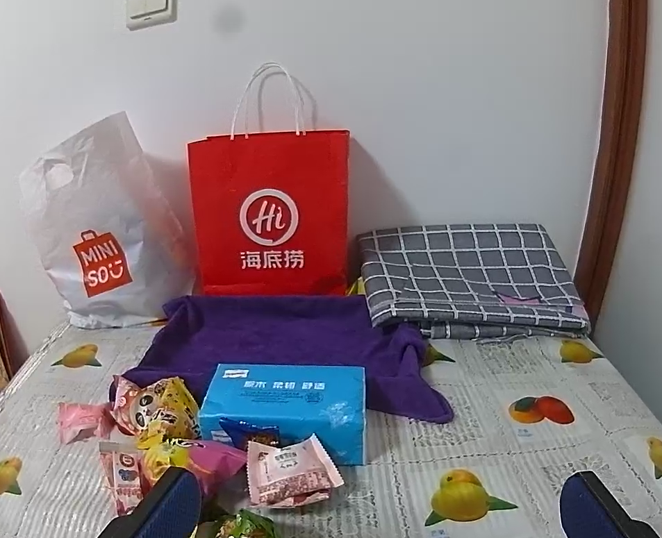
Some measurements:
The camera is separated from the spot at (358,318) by 61.3 cm.
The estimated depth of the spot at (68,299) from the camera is 61.3 cm.
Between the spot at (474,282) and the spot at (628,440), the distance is 33.6 cm.
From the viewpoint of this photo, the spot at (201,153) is 57.4 cm away.
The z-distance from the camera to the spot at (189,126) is 66.2 cm.
